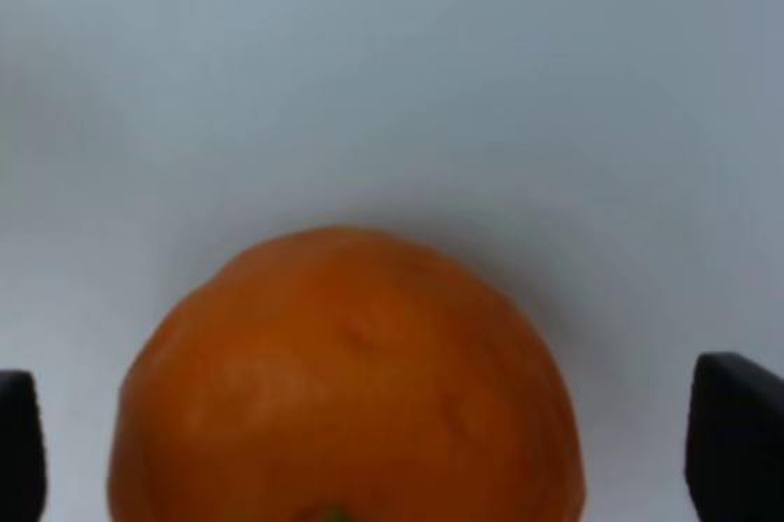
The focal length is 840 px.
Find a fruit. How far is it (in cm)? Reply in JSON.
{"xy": [346, 375], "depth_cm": 11.3}
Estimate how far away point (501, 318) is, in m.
0.128
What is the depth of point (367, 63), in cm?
16.1
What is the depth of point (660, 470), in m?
0.163
